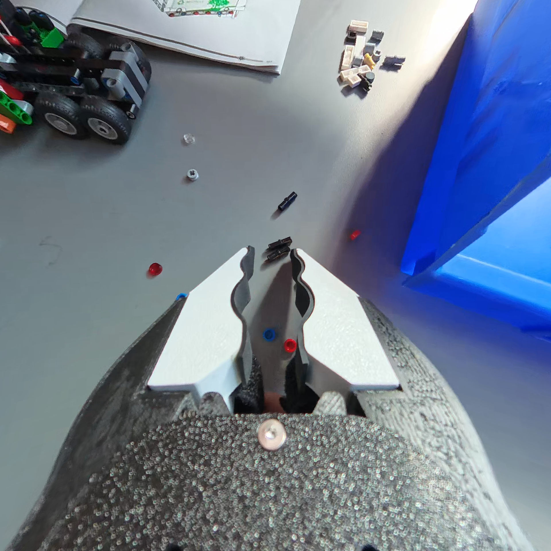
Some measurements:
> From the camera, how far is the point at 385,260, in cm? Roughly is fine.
16
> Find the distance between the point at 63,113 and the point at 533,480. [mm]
362
